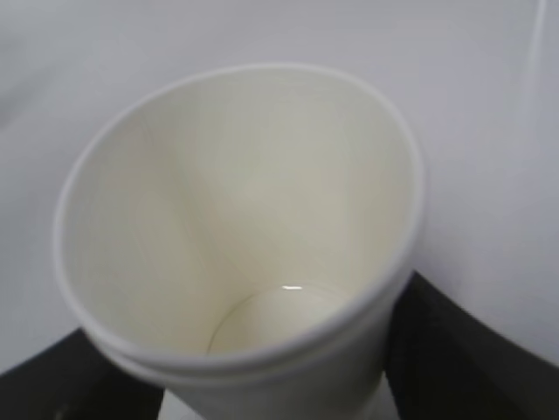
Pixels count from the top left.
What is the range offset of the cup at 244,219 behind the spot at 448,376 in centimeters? The cup at 244,219 is 5.8cm farther back.
